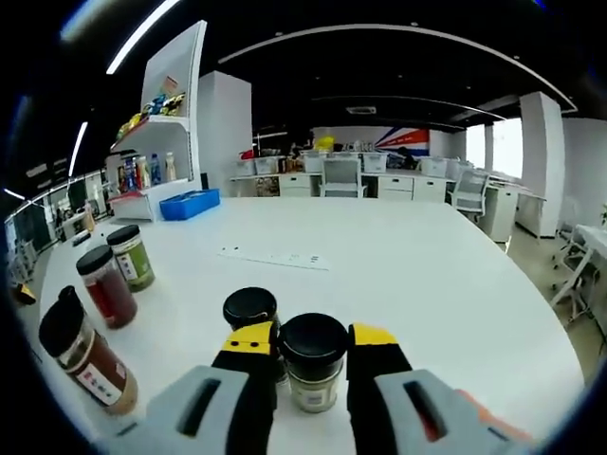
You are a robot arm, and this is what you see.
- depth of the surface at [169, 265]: 38 cm
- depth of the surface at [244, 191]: 317 cm
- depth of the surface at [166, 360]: 16 cm
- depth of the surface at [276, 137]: 610 cm
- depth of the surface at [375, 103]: 488 cm
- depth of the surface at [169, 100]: 76 cm
